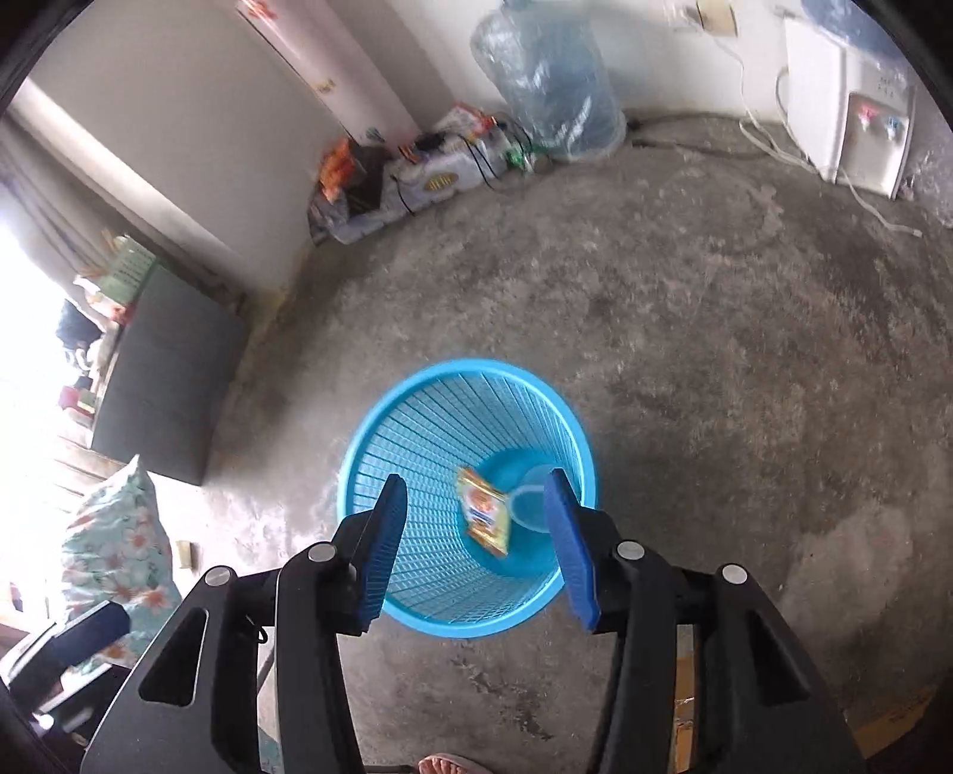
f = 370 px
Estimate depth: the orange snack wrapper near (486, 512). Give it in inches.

approx. 17.3 inches

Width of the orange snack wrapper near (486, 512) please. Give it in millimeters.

approx. 60 millimeters

